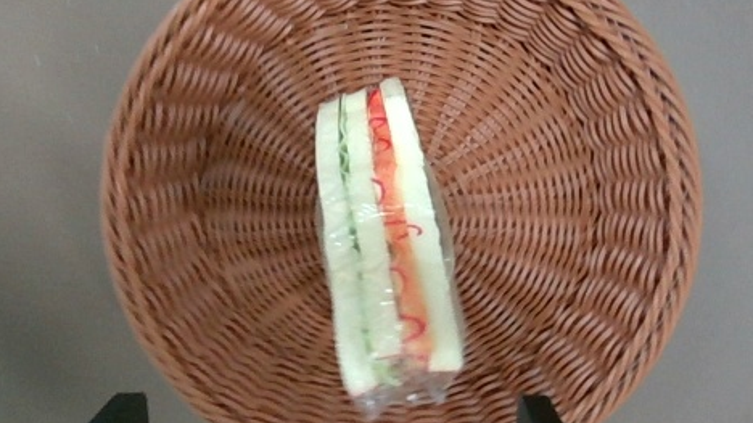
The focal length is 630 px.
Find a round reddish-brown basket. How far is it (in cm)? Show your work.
Position in the image: (552, 123)
Opposite edges: (103, 200), (699, 200)
Size in pixels = 699 - 103 = 596 px
Actual size ≈ 28.8 cm
Distance from the camera = focal length · actual size / size in pixels = 630 · 28.8 / 596 = 30.4 cm
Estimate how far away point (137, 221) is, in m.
0.320
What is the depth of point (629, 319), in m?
0.315
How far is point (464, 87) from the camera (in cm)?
32.7
